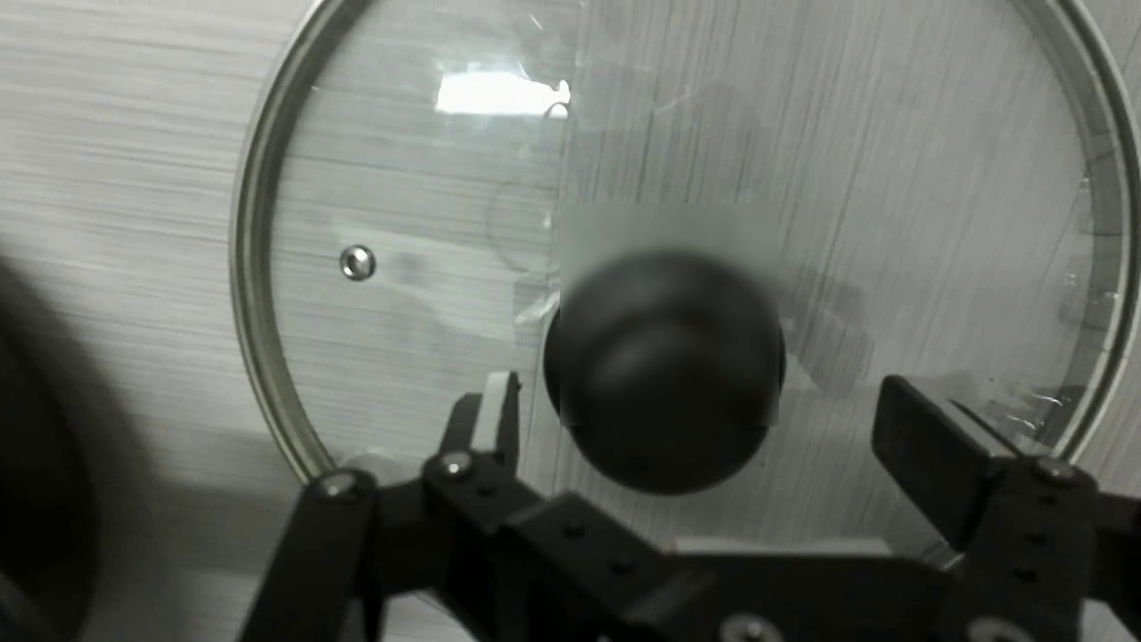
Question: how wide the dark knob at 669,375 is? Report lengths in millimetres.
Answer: About 62 millimetres.

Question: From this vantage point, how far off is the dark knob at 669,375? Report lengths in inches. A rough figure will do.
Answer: Roughly 6 inches from the viewpoint.

